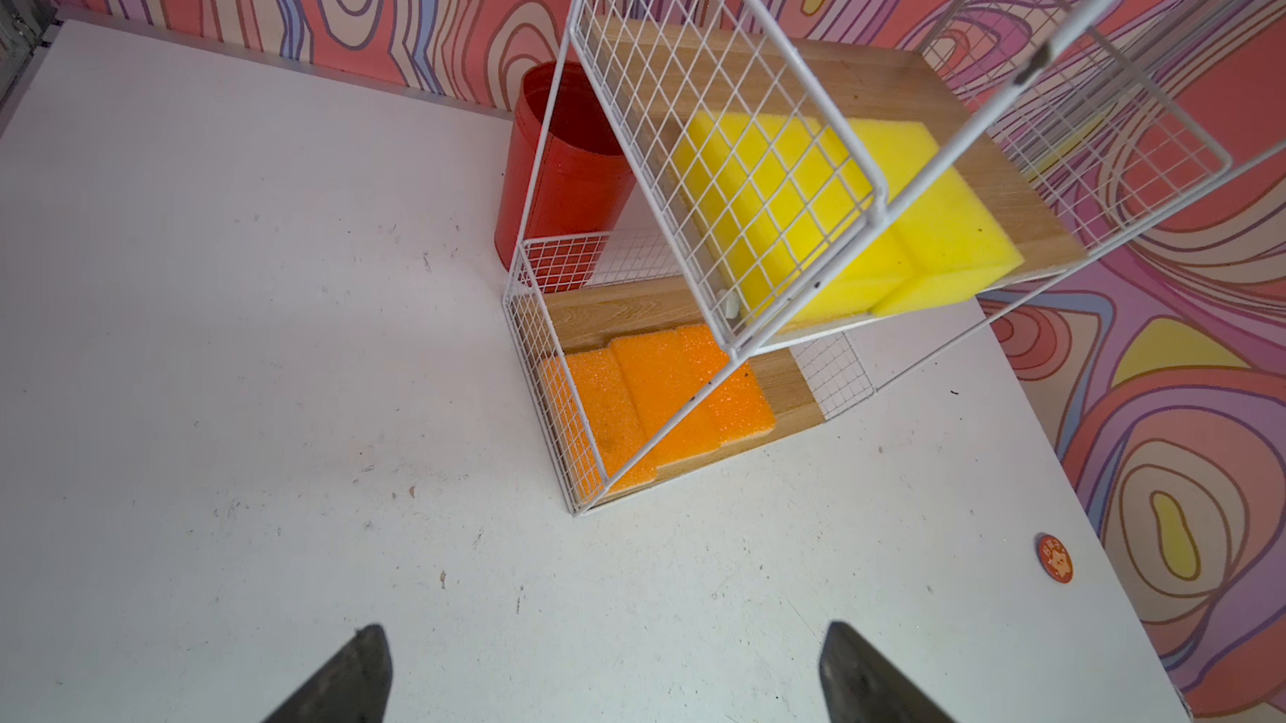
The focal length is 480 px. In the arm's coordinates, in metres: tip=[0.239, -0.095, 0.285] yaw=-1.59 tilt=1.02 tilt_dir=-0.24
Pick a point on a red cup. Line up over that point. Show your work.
Red cup: pixel (560, 183)
Spot straight below the gripper: (460, 672)
Error right in the picture: about 0.020 m
Error up in the picture: about 0.301 m
Picture right, in the arm's axes = (cos(yaw), sin(yaw)) = (cos(-1.59), sin(-1.59)) = (-0.019, -1.000)
Picture up, in the arm's axes = (-sin(yaw), cos(yaw)) = (1.000, -0.019)
Move = error right * picture right + error up * picture up = 0.020 * (-0.019, -1.000) + 0.301 * (1.000, -0.019) = (0.301, -0.026) m
Goal = tip + move = (0.239, -0.095) + (0.301, -0.026) = (0.540, -0.121) m
Distance to move = sqrt(0.301^2 + (-0.026)^2) = 0.302 m
Lined up before the move (within 0.02 m)? 0.302 >= 0.02, so no
